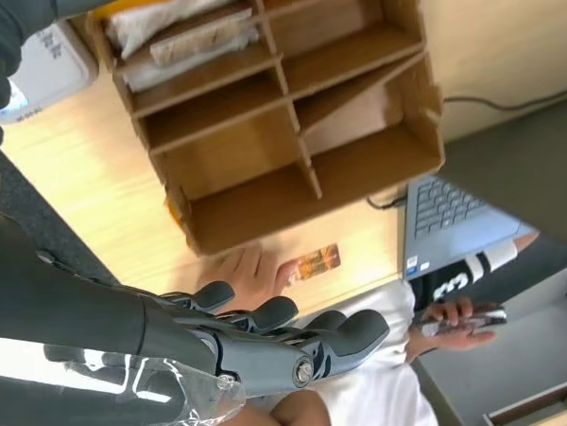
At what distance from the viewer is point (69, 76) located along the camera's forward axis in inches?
11.80

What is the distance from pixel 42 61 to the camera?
288 millimetres

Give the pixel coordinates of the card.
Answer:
(311, 261)

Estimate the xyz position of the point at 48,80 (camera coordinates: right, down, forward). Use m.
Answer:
(-0.168, -0.095, 0.296)

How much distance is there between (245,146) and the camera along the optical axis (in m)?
0.332

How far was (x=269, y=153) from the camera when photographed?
341mm

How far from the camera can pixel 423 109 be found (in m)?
0.327

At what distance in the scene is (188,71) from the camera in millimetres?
283

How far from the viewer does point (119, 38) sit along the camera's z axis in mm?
264

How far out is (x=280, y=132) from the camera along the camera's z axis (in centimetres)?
33.3
